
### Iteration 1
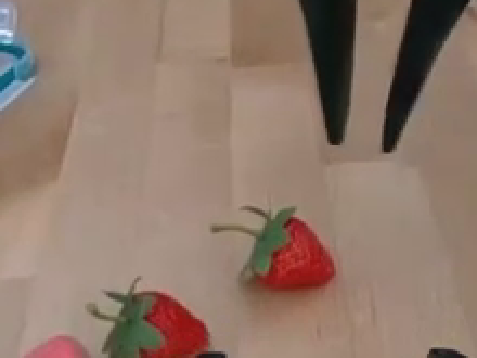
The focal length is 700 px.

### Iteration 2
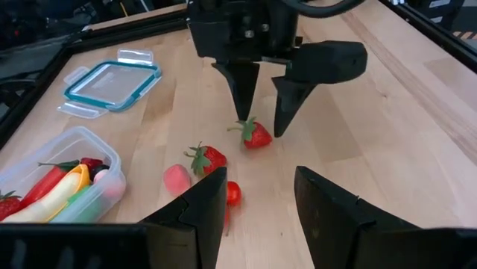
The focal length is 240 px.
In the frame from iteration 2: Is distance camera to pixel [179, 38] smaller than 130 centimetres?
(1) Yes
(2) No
(1) Yes
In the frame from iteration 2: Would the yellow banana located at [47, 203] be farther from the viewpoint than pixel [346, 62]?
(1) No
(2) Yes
(2) Yes
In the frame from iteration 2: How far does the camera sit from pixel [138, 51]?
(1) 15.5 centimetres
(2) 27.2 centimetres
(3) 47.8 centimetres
(3) 47.8 centimetres
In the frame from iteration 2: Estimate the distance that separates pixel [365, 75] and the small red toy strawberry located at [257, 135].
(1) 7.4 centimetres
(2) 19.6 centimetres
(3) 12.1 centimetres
(2) 19.6 centimetres
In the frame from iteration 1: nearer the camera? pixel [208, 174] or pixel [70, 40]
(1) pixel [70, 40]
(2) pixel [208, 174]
(2) pixel [208, 174]
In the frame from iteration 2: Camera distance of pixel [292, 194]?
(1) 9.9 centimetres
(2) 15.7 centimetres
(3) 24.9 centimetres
(3) 24.9 centimetres
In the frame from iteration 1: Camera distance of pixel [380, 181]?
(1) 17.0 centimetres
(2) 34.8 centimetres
(2) 34.8 centimetres
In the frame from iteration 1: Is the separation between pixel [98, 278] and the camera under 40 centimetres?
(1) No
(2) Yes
(2) Yes
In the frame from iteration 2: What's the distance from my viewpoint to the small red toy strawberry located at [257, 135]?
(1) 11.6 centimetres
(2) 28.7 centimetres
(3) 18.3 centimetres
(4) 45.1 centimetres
(2) 28.7 centimetres
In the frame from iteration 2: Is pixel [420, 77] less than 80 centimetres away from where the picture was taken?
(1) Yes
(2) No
(1) Yes
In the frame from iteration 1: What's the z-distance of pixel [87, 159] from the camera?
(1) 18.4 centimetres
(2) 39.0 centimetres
(2) 39.0 centimetres
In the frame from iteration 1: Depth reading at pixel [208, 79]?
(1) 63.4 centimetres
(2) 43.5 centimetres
(2) 43.5 centimetres
